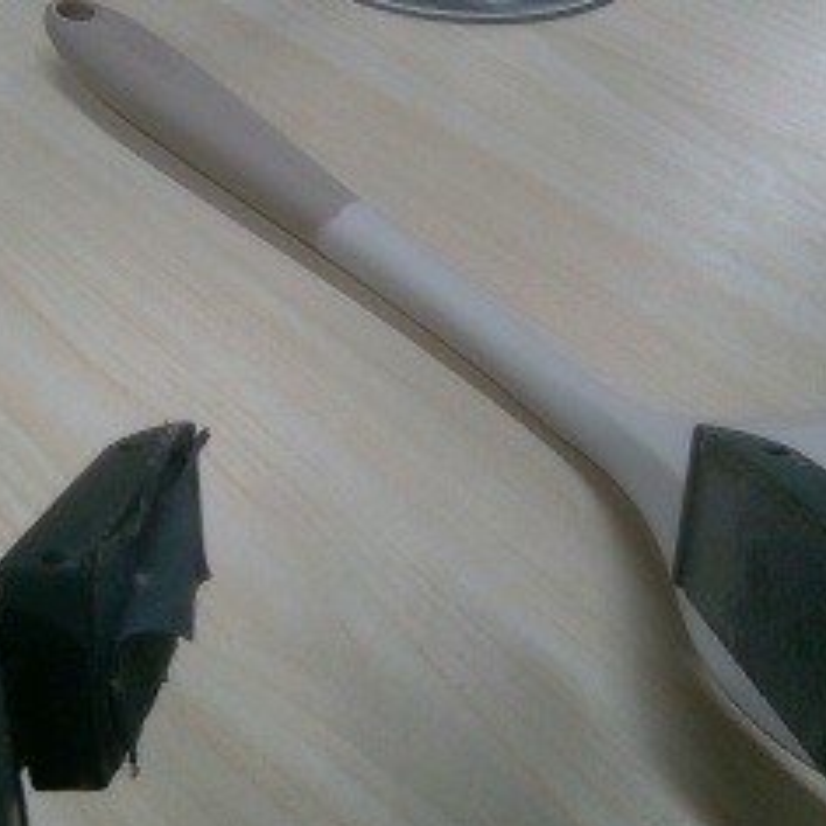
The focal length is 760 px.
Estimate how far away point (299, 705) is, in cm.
12.8
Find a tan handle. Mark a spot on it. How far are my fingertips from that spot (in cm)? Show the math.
Where the fingertips would meet: at (430, 463), depth ~ 11.2 cm
Tan handle: at (138, 71), depth ~ 20.6 cm
Forward = object depth - fingertip depth = 20.6 - 11.2 = 9.4 cm
Right of the fingertips ~ -7.2 cm
Down from the fingertips ~ -10.1 cm
Straight-line distance = sqrt(forward**2 + right**2 + down**2) = sqrt(9.4**2 + (-7.2)**2 + (-10.1)**2) = 15.6 cm
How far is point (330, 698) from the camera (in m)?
0.129
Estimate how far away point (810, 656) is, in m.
0.075
